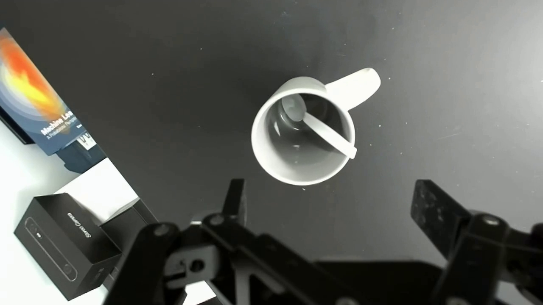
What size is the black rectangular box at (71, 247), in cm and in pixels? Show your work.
True span: about 22.4 cm
Opposite edges: (33, 199), (100, 284)
Span in pixels = sqrt((100 - 33)^2 + (284 - 199)^2) = 108 px
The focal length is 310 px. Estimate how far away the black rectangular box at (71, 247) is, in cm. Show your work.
Depth = focal length * true span / span in pixels = 310 * 22.4 / 108 = 64.3 cm
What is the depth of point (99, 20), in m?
0.361
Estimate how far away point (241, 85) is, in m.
0.374
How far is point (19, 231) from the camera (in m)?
0.653
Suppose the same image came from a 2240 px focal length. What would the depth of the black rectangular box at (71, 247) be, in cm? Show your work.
Depth = focal length * true span / span in pixels = 2240 * 22.4 / 108 = 464.6 cm
